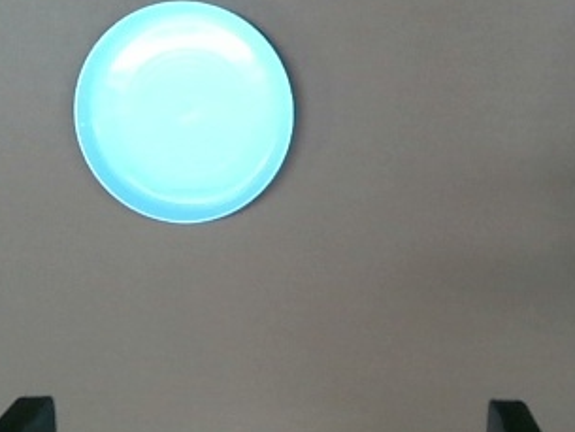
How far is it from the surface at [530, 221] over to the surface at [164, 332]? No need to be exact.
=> Approx. 34 cm.
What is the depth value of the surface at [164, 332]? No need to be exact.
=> Approx. 66 cm.
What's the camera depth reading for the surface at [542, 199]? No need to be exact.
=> Approx. 62 cm.
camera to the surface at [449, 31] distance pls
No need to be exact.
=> Approx. 60 cm.
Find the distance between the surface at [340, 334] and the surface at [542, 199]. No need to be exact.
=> Approx. 21 cm.
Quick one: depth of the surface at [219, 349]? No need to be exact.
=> Approx. 66 cm.
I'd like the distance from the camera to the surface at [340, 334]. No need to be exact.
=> Approx. 65 cm.
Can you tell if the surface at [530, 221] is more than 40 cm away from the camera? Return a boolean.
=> True
